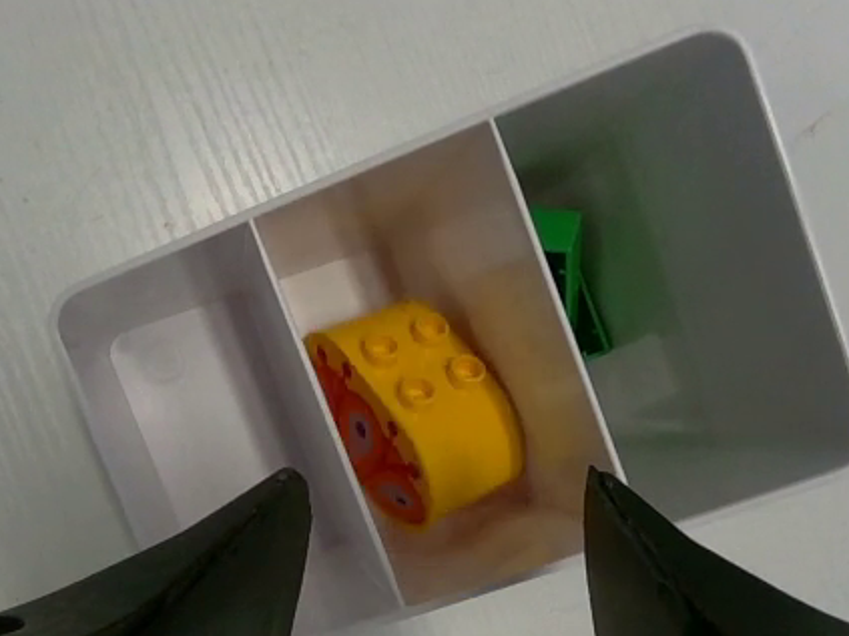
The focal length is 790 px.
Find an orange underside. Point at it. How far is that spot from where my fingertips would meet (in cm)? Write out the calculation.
Where the fingertips would meet: pixel (445, 488), depth: about 14.9 cm
Orange underside: pixel (422, 406), depth: about 19.6 cm
Forward = object depth - fingertip depth = 19.6 - 14.9 = 4.7 cm
Right of the fingertips: about -0.8 cm
Down from the fingertips: about -1.5 cm
Total distance = sqrt(forward^2 + right^2 + down^2) = sqrt(4.7^2 + (-0.8)^2 + (-1.5)^2) = 5.0 cm
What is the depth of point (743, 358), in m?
0.185
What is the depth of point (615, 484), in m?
0.137
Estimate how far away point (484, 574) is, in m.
0.177
